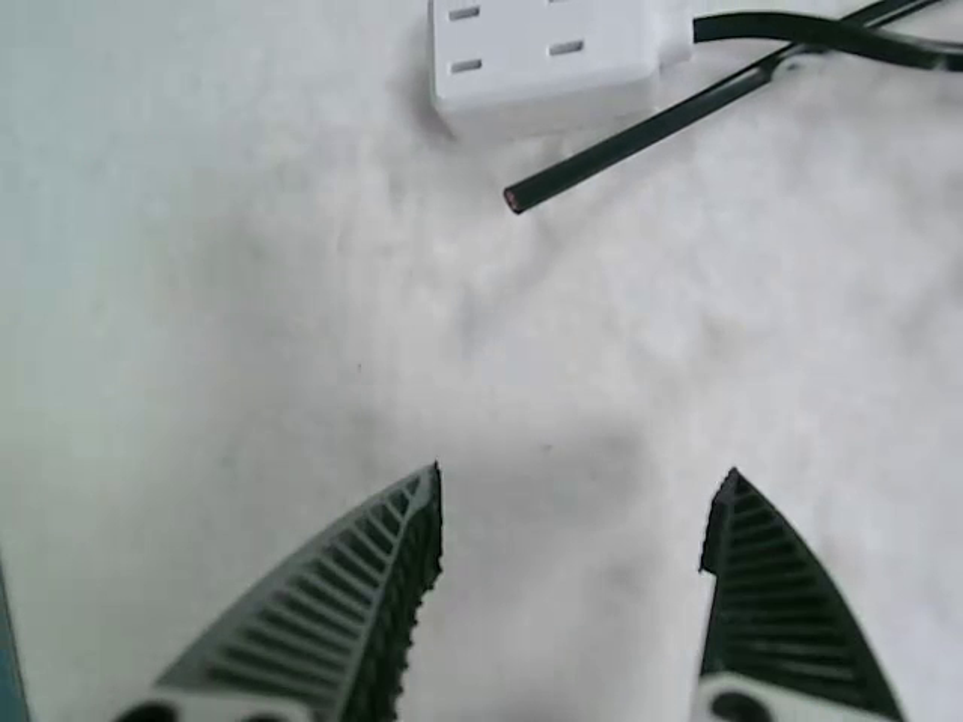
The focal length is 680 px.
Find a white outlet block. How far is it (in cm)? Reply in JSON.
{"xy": [519, 66], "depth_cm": 14.0}
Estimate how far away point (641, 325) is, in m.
0.147
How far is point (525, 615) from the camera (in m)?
0.149
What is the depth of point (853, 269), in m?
0.137
